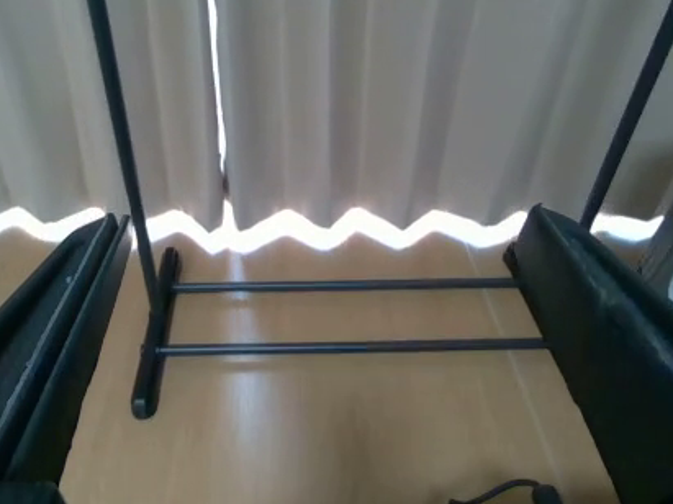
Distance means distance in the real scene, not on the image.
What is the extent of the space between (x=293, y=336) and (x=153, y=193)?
0.45 meters

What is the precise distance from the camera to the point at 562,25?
932mm

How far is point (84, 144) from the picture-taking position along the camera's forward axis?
1033 mm

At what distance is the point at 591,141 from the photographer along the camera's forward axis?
1096 mm

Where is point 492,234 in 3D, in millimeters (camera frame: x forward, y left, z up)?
(1213, -340, 40)

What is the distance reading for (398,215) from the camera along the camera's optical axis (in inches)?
46.34

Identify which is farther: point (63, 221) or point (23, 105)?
point (63, 221)

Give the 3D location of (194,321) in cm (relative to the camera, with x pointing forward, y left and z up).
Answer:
(98.7, 27.1, -13.0)

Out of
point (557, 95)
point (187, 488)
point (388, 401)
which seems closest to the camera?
point (187, 488)

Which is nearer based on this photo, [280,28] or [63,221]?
[280,28]

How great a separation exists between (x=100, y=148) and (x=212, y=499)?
0.68 m

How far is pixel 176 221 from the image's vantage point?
117.4cm

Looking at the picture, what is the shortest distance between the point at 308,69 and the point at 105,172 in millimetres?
461

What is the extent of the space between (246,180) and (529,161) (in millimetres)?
581

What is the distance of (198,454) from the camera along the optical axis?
79.3 cm

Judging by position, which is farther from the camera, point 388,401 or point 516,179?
point 516,179

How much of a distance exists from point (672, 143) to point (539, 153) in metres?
0.26

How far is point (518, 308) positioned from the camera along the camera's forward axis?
106.6 centimetres

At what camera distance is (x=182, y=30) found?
891mm

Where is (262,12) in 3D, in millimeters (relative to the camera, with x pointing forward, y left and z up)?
(899, 128, 413)

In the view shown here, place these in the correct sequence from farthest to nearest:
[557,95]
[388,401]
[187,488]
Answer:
[557,95] > [388,401] > [187,488]

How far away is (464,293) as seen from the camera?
3.562ft

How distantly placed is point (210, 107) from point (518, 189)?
2.174ft
